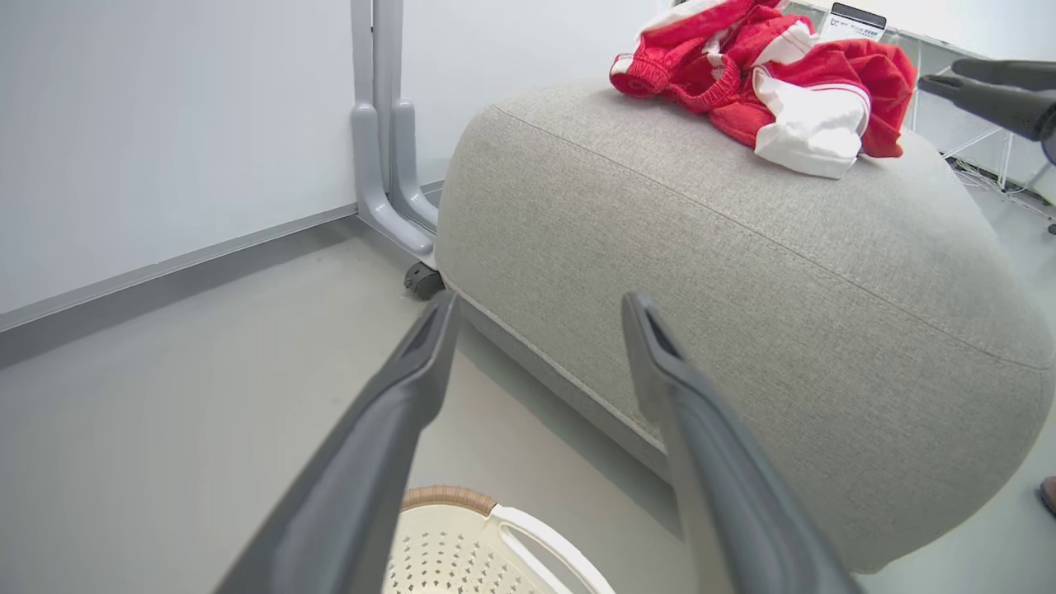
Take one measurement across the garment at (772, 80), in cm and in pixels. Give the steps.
Real size ≈ 24.4 cm
Edge pixels: (643, 30), (898, 129)
Size in the image = sqrt((898 - 643)^2 + (129 - 30)^2) = 274 px
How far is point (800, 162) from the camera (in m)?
0.318
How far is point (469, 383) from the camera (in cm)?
51.6
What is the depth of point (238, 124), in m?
0.457
